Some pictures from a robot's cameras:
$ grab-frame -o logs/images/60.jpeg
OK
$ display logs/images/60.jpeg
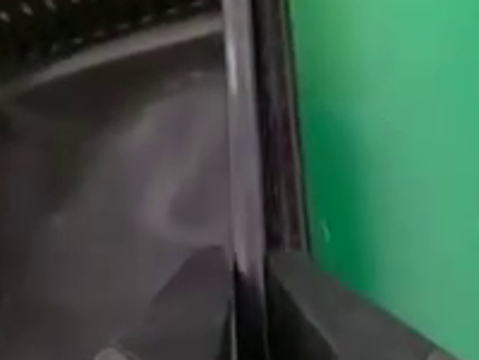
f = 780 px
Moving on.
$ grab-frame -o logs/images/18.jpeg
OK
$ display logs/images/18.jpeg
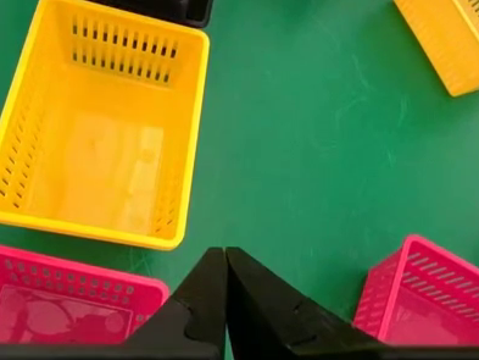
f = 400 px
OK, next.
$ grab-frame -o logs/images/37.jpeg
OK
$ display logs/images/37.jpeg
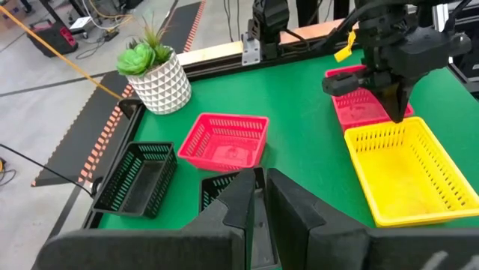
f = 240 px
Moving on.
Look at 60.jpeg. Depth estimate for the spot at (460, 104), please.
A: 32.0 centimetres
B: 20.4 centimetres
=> B: 20.4 centimetres
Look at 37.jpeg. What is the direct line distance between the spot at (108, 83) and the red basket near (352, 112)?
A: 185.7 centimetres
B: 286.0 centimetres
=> B: 286.0 centimetres
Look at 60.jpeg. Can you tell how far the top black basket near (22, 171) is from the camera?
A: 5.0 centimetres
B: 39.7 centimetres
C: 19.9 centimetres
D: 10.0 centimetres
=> C: 19.9 centimetres
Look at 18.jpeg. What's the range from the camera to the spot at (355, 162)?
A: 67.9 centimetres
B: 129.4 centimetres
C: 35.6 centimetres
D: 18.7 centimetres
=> C: 35.6 centimetres
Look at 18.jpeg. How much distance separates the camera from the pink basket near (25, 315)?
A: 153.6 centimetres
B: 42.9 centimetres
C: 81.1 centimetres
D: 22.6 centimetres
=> D: 22.6 centimetres
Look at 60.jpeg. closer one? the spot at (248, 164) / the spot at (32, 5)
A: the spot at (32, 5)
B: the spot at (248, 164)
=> B: the spot at (248, 164)
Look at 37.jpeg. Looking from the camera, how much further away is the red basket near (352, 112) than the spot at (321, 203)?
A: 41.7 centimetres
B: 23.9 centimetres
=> A: 41.7 centimetres
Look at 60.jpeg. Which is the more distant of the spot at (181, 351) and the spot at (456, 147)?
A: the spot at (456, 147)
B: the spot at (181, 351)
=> A: the spot at (456, 147)
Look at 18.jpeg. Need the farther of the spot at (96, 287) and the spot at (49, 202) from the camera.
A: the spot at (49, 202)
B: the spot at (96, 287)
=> A: the spot at (49, 202)
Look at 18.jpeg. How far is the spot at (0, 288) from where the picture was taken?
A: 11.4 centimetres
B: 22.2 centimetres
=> B: 22.2 centimetres
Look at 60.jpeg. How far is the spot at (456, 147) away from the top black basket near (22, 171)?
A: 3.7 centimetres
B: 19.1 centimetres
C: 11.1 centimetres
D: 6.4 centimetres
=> C: 11.1 centimetres
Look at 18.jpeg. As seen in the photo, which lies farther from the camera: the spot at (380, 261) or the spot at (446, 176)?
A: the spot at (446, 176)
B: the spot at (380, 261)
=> A: the spot at (446, 176)
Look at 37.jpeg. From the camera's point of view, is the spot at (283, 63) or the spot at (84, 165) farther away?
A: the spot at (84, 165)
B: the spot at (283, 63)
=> A: the spot at (84, 165)
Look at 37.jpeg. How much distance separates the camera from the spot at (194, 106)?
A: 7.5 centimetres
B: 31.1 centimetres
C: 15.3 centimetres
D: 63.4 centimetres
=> D: 63.4 centimetres
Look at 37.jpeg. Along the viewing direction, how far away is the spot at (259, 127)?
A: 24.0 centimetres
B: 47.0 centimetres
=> B: 47.0 centimetres
